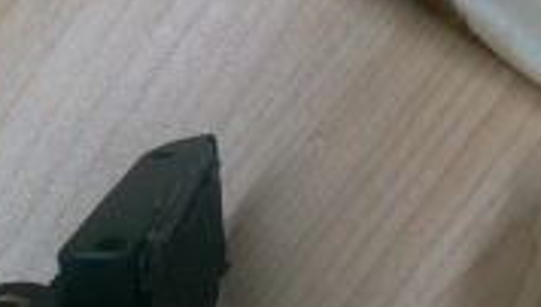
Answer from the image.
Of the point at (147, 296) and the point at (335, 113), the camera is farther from the point at (335, 113).
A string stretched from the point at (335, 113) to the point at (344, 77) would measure 0.007m.
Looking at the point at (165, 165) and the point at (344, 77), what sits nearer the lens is the point at (165, 165).
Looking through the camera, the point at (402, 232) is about 0.108m away.
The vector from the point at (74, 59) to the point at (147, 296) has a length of 0.064m.
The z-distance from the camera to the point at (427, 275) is 0.105m.
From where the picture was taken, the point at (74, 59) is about 0.122m away.
